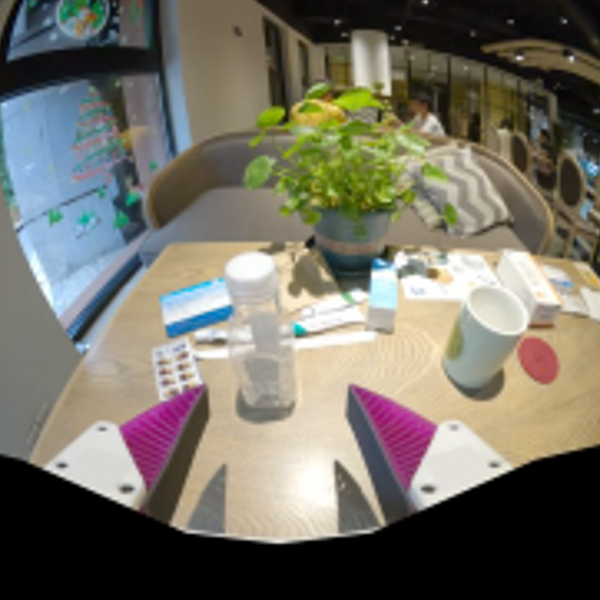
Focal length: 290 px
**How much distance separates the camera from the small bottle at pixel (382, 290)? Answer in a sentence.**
The camera is separated from the small bottle at pixel (382, 290) by 14.9in.

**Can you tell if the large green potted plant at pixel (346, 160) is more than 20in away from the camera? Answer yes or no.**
no

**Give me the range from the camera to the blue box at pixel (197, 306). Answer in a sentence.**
The blue box at pixel (197, 306) sits 15.0in from the camera.

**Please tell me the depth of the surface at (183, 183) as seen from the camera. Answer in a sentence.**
In this image, the depth of the surface at (183, 183) is roughly 46.2in.

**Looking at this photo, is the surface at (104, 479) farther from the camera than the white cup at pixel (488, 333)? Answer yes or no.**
no

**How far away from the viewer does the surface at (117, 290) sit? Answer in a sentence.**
In camera coordinates, the surface at (117, 290) has a depth of 43.4in.

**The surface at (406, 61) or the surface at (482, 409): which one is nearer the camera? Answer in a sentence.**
For the surface at (406, 61) versus the surface at (482, 409), closer to the camera is the surface at (482, 409).

